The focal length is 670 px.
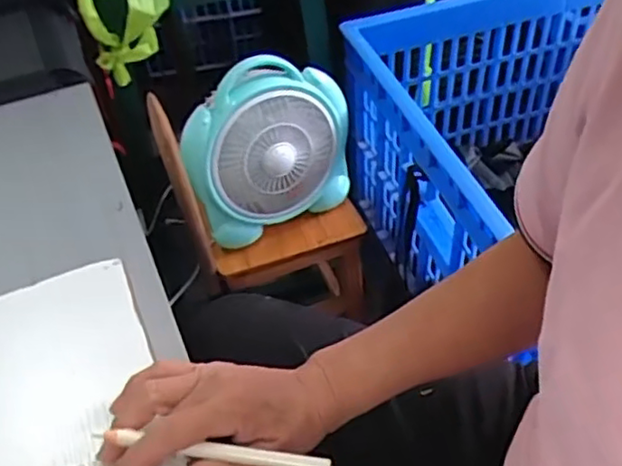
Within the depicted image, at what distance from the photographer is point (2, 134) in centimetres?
66.2

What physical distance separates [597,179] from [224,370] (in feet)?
0.84

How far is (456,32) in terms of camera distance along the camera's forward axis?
1123mm

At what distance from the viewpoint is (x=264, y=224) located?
3.089ft

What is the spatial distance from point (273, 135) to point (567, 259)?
62.5 centimetres

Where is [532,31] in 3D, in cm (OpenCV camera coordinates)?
(38.2, -34.9, 115.4)

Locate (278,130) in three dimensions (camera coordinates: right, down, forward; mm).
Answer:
(-42, -134, 871)

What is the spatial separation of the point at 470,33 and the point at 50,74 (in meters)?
0.72

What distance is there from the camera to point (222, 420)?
0.39 meters

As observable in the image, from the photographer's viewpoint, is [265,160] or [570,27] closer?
[265,160]

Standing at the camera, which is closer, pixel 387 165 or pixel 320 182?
pixel 320 182

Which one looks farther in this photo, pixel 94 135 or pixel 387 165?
pixel 387 165

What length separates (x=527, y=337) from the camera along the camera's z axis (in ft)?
1.45

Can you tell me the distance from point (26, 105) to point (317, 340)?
1.230 ft

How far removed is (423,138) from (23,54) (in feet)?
1.71

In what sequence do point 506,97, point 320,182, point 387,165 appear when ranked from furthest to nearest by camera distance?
point 506,97 > point 387,165 > point 320,182

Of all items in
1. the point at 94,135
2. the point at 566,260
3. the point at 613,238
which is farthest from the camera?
the point at 94,135

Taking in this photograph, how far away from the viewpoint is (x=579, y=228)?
0.27 m

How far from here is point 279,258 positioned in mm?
944

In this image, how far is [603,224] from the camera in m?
0.26

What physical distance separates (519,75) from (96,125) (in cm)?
80.9

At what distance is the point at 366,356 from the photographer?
0.44 m

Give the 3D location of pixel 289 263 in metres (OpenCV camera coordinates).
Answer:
(-0.030, 0.043, 0.953)
